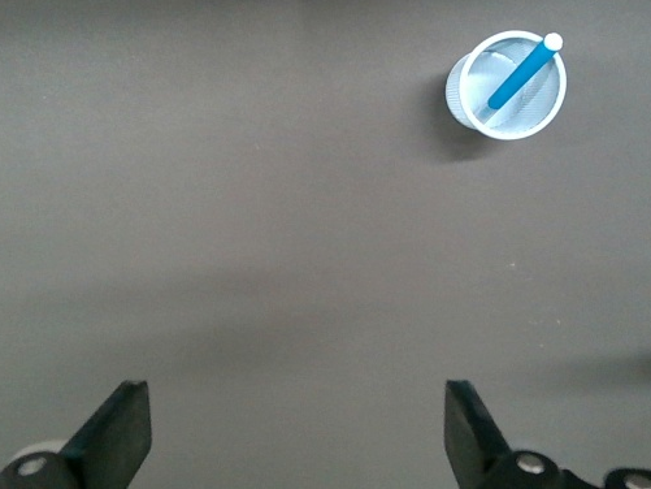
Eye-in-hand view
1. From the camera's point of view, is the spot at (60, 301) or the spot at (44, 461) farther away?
the spot at (60, 301)
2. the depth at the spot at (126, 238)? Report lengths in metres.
0.572 m
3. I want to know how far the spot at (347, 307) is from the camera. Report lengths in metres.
0.580 m
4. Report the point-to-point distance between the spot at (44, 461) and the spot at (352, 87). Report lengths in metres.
0.474 m
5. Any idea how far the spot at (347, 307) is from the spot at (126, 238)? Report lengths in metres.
0.265 m
